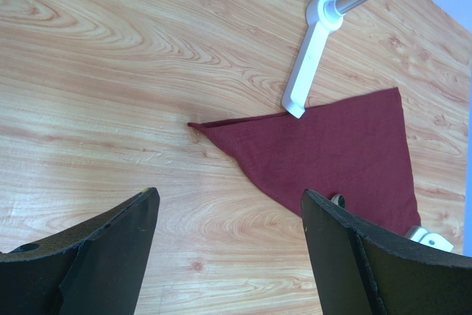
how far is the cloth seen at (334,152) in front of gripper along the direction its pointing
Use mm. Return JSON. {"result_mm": 241}
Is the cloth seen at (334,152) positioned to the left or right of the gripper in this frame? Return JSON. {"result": "right"}
